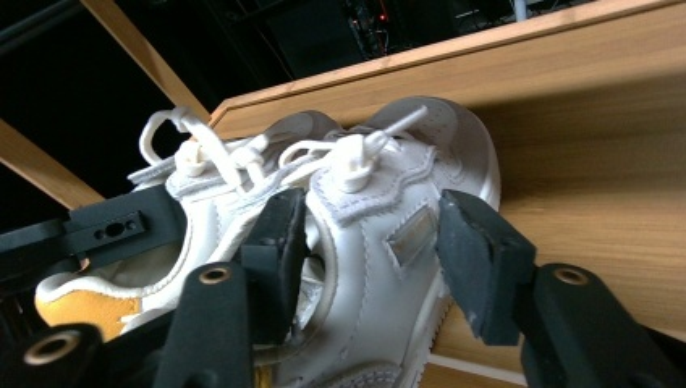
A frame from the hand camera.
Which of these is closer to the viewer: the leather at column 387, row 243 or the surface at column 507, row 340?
surface at column 507, row 340

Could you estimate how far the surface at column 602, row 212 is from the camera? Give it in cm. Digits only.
12.9

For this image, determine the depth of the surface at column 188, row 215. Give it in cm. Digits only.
12.2

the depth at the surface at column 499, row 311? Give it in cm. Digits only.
7.2

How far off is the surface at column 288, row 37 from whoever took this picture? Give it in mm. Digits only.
1549

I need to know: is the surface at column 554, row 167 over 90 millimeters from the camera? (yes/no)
yes

